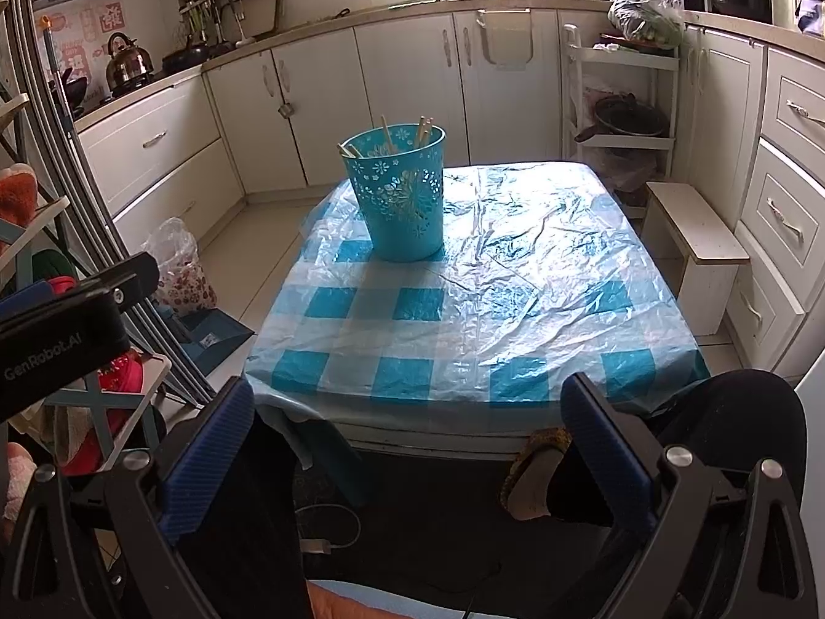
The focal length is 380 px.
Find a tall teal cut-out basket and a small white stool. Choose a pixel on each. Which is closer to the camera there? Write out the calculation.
Tall teal cut-out basket: at (399, 188), depth ≈ 43.4 cm
Small white stool: at (679, 221), depth ≈ 75.2 cm
Comparison: 43.4 < 75.2
Closer to the camera: tall teal cut-out basket
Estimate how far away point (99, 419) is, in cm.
38.0
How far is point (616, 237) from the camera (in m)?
0.473
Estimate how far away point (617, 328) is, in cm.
35.0
